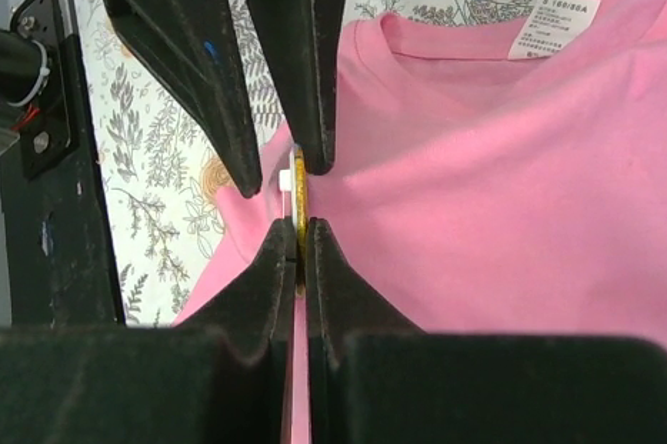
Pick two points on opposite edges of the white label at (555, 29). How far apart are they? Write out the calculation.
True size ≈ 2.6 cm
Edge pixels: (529, 16), (572, 39)
Apparent size = √((572 - 529)² + (39 - 16)²) = 49 px
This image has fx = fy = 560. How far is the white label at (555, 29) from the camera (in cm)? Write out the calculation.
Depth = focal length · true size / apparent size = 560 · 2.6 / 49 = 29.7 cm
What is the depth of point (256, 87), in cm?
38.9
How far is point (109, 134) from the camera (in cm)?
46.3
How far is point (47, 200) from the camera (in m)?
0.489
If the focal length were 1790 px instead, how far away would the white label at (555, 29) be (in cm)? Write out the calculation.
Depth = focal length · true size / apparent size = 1790 · 2.6 / 49 = 95.0 cm
